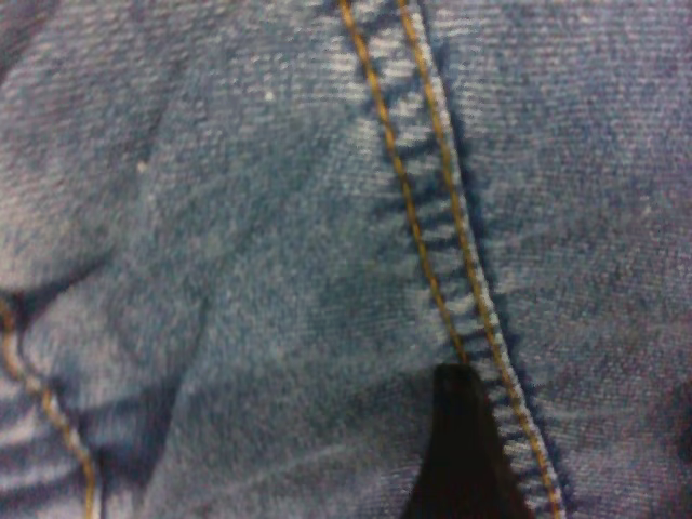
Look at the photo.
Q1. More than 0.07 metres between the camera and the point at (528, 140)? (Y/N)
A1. Y.

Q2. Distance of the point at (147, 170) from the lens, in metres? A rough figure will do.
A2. About 0.11 metres.

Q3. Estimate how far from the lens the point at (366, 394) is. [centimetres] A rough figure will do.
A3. About 12 centimetres.

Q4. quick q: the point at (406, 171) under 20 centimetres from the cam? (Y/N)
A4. Y.

